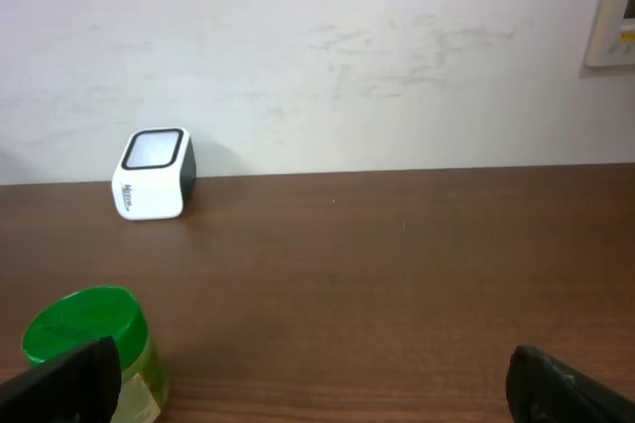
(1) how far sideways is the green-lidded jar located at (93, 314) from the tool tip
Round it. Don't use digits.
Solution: Left: five inches.
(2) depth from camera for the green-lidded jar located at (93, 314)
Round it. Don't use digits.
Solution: Ten inches.
